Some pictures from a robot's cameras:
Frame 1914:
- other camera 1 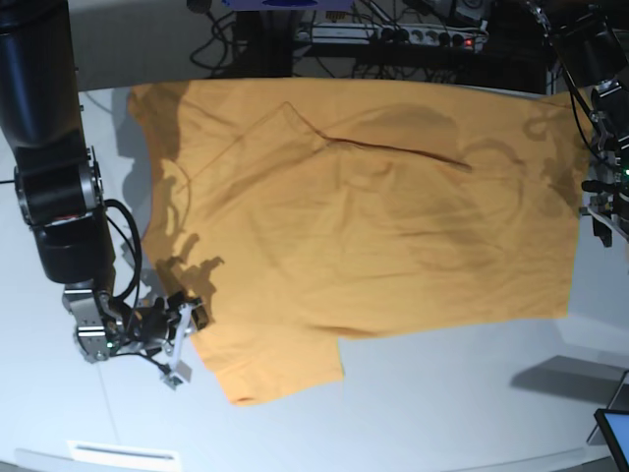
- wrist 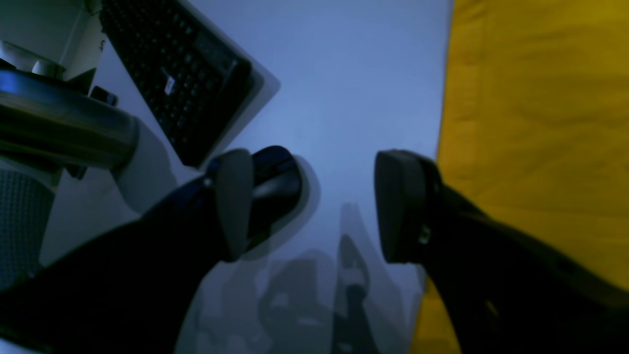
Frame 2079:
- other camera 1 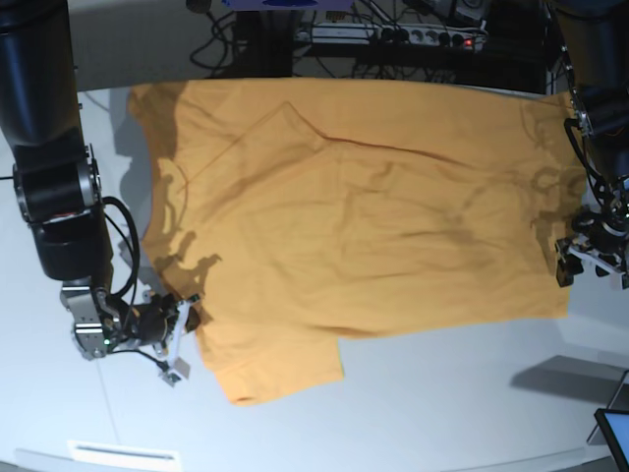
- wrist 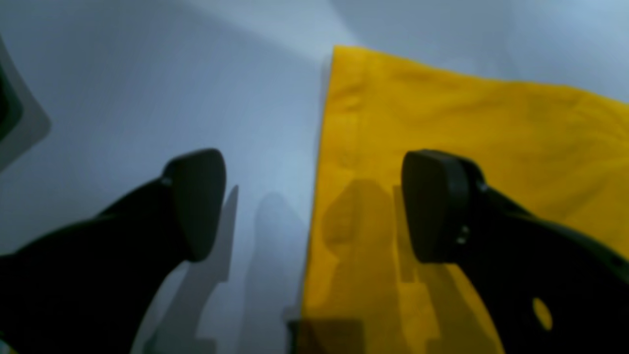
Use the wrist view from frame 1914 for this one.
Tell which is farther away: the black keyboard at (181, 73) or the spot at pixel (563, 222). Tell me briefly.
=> The black keyboard at (181, 73) is the more distant one.
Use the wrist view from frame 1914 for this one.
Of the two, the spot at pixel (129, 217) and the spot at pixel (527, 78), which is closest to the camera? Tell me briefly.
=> The spot at pixel (527, 78) is the nearer one.
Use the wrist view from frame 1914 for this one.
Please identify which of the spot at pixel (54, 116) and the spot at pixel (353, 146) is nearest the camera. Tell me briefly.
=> Pretty sure it's the spot at pixel (353, 146).
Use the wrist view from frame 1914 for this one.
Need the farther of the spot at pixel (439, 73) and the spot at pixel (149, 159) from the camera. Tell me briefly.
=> The spot at pixel (149, 159), it's more distant.
